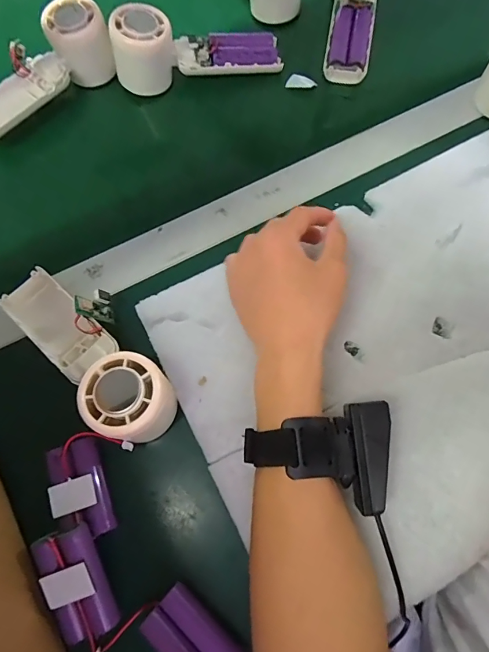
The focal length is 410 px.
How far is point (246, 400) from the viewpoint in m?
0.297

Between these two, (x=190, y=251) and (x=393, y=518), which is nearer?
(x=393, y=518)

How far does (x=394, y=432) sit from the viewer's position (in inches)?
11.41

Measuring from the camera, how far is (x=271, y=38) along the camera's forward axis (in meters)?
0.420

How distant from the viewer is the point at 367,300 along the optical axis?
33.0 centimetres

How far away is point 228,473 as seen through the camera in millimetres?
285

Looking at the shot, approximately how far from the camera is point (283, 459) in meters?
0.234

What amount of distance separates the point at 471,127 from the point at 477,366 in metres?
0.242

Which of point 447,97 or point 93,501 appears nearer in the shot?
point 93,501

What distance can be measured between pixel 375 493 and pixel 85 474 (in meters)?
0.196

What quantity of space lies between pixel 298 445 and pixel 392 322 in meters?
0.145

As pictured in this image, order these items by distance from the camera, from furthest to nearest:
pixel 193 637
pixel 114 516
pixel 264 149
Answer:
pixel 264 149 > pixel 114 516 > pixel 193 637

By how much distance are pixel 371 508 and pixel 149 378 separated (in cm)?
16.6

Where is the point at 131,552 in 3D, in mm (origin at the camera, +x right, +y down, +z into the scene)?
(-79, 160, 283)

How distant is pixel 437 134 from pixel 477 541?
1.201 feet

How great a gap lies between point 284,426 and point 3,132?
1.269ft

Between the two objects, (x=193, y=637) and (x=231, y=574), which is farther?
(x=231, y=574)

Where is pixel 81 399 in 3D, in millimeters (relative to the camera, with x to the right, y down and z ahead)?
(-106, 48, 266)

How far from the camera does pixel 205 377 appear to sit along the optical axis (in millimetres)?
308

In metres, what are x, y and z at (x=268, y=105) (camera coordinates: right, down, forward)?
(0.030, -0.274, 0.513)

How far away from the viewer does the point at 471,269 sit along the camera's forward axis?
339 millimetres

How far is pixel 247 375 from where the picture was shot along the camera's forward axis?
0.994ft

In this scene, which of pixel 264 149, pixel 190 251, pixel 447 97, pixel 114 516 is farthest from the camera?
pixel 264 149
